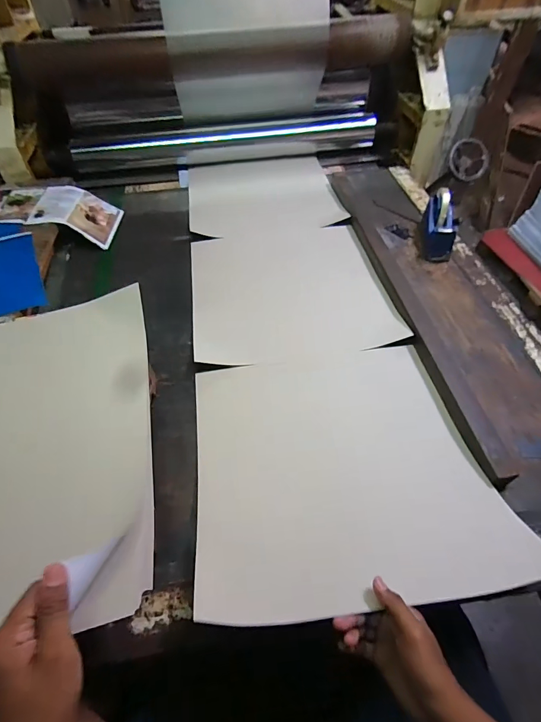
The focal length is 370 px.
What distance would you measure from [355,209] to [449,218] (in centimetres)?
25.5

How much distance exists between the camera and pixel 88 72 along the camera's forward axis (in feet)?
3.787

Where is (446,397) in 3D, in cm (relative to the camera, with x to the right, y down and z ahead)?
(31.1, 6.6, 65.7)

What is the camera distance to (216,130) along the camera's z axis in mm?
1374

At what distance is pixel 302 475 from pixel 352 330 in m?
0.330

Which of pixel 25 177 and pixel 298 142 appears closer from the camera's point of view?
pixel 25 177

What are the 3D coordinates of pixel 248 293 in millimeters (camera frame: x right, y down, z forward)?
(-55, -163, 905)

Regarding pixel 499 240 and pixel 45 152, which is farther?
pixel 499 240

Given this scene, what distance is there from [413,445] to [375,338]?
9.09 inches

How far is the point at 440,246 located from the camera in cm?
92.6

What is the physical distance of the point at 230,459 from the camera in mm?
783

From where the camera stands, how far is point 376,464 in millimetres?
722

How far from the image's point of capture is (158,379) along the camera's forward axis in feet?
2.347

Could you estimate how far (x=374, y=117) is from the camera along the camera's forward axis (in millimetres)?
1282

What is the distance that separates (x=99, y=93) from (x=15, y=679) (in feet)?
4.856

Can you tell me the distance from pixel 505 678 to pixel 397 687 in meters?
1.072

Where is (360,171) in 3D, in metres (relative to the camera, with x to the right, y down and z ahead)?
(0.314, -0.657, 1.311)

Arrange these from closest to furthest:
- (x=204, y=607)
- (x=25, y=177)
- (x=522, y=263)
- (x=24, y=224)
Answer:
(x=204, y=607)
(x=24, y=224)
(x=25, y=177)
(x=522, y=263)

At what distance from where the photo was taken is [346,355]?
2.610ft

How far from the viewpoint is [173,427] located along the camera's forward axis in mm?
656

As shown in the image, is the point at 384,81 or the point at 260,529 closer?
the point at 260,529

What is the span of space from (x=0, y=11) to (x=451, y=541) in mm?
1789

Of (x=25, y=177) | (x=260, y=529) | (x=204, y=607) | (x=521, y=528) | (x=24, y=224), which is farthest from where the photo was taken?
(x=25, y=177)
